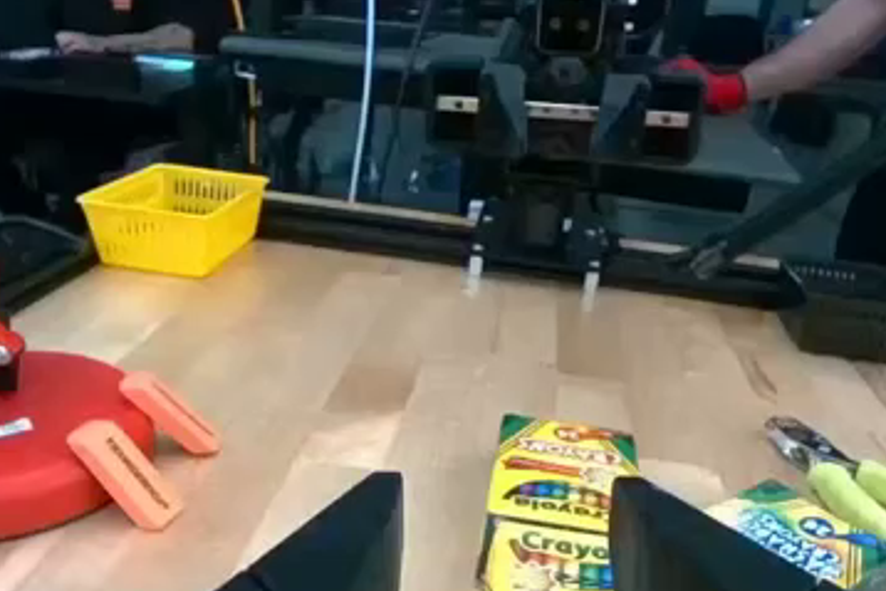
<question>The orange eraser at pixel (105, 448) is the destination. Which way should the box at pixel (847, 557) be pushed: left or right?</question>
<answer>Left.</answer>
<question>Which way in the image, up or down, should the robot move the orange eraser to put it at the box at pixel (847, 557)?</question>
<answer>Down.</answer>
